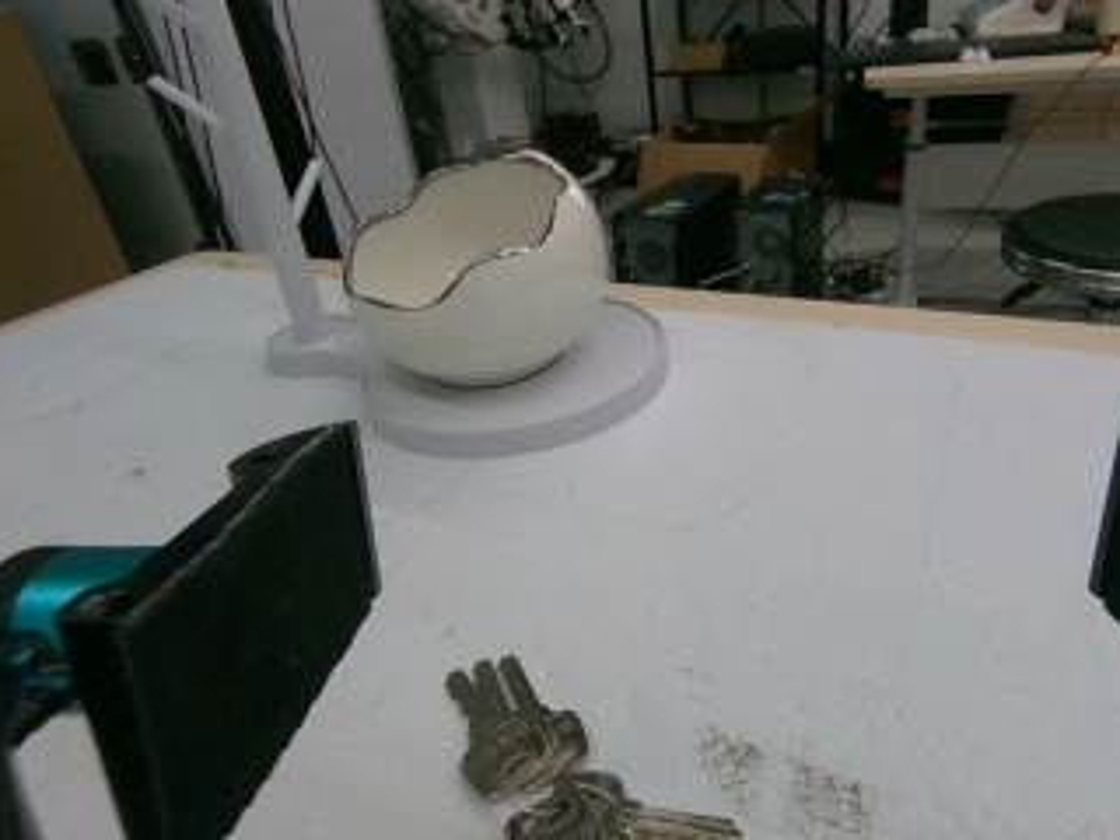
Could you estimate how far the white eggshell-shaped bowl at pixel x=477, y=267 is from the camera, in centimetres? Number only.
33.6
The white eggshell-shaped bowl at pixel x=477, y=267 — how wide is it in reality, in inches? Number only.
5.0
